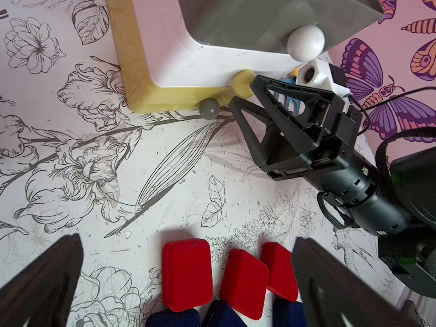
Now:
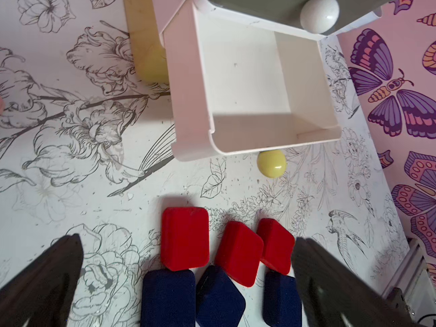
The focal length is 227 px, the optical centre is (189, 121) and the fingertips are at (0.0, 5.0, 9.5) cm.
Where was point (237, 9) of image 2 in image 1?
[224, 45]
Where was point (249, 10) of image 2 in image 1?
[236, 44]
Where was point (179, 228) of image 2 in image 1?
[181, 263]
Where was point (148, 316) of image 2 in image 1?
out of view
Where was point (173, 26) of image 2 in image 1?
[161, 62]
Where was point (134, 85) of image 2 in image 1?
[127, 117]
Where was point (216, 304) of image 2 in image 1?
out of view
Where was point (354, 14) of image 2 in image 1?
[339, 39]
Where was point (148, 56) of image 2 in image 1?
[139, 88]
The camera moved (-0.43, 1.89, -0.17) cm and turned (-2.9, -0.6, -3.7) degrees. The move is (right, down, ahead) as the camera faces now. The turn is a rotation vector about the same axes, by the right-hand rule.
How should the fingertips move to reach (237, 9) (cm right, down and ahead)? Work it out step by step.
Same point in image 1: (224, 45)
Lens distortion: small, but non-square pixels can throw off triangulation
Depth ~ 18.3 cm
Right of the camera ~ 3.9 cm
Down from the camera ~ -8.4 cm
Offset = (right, down, depth) - fingertips = (3.9, -8.4, 18.3) - (0.0, 5.0, 9.5) = (3.9, -13.4, 8.8) cm
Between the fingers? no
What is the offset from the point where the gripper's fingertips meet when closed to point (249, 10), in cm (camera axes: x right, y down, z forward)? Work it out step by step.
Same point in image 1: (236, 44)
Lens distortion: small, but non-square pixels can throw off triangulation
Depth ~ 18.8 cm
Right of the camera ~ 5.1 cm
Down from the camera ~ -8.6 cm
Offset = (right, down, depth) - fingertips = (5.1, -8.6, 18.8) - (0.0, 5.0, 9.5) = (5.1, -13.6, 9.3) cm
Between the fingers? no
